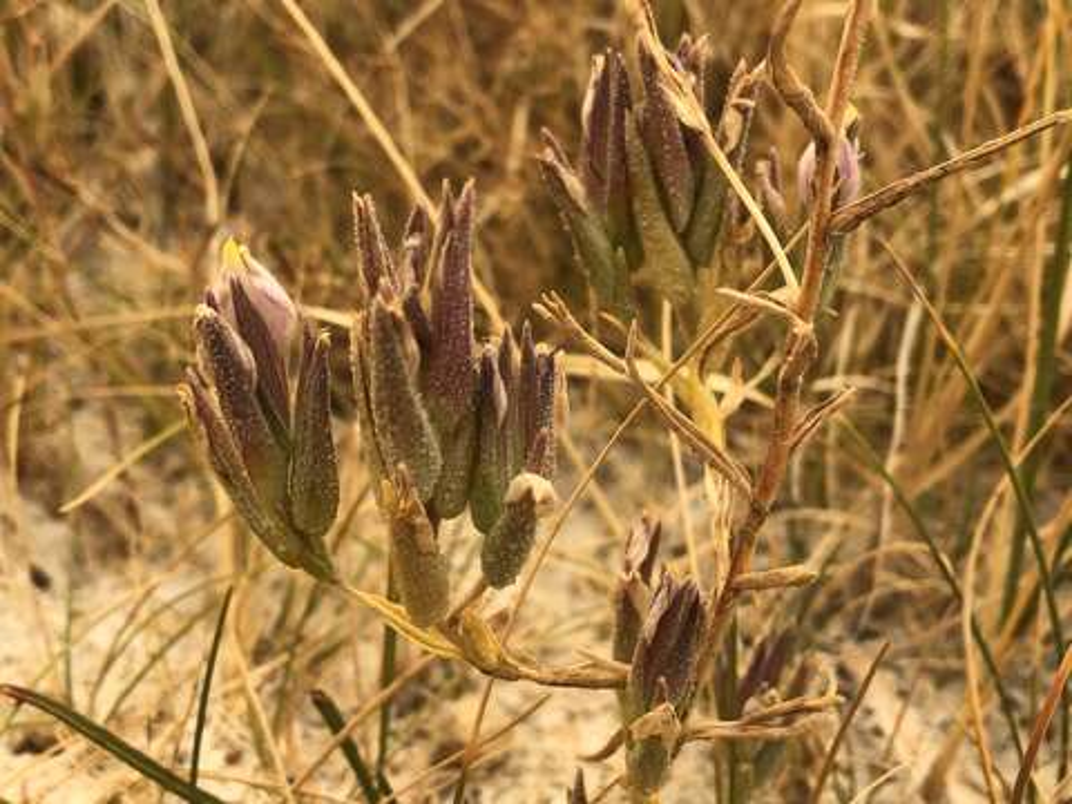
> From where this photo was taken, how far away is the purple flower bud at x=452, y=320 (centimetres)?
Approx. 18.6 cm.
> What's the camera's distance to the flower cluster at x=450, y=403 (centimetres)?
Approx. 18.8 cm.
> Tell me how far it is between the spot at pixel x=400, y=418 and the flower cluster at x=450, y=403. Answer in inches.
Approx. 0.2 in.
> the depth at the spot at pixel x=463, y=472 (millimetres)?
Approx. 190 mm.
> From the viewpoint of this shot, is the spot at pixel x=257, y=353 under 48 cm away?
Yes.
